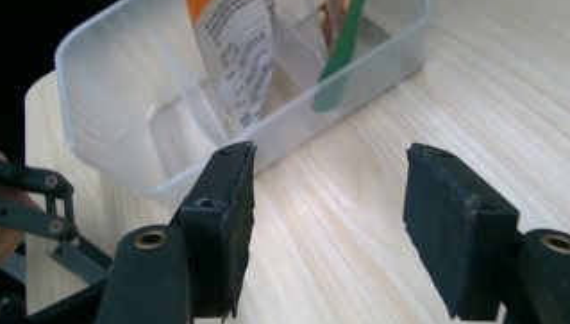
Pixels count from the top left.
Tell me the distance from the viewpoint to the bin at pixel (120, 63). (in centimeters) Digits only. 31.0
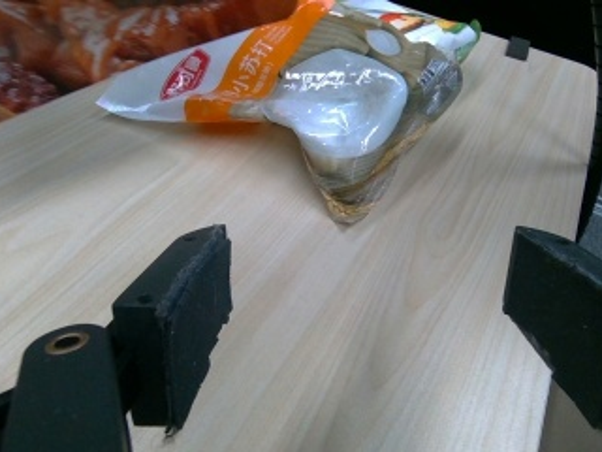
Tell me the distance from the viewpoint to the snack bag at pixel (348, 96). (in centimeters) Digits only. 23.3
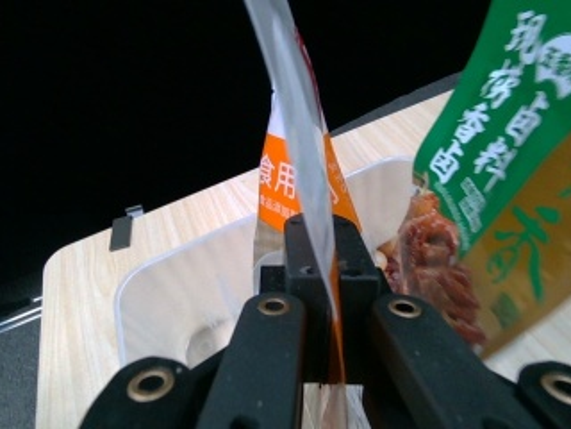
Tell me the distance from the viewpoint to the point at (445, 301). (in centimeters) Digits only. 22.1
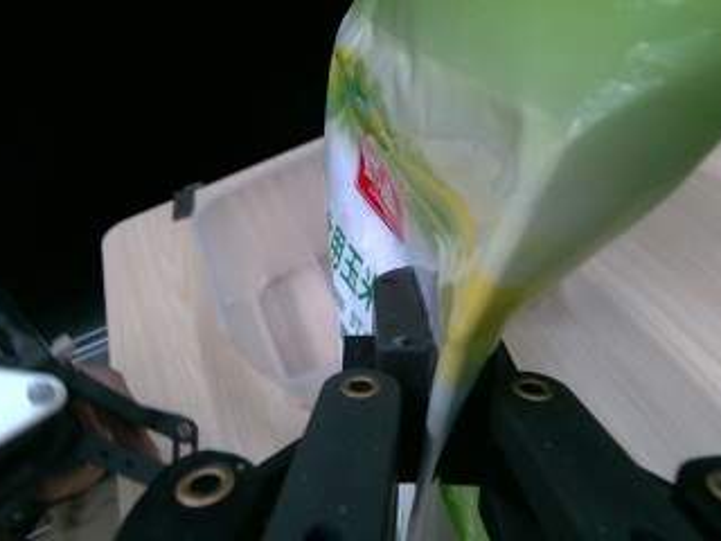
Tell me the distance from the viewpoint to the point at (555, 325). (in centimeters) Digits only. 32.9
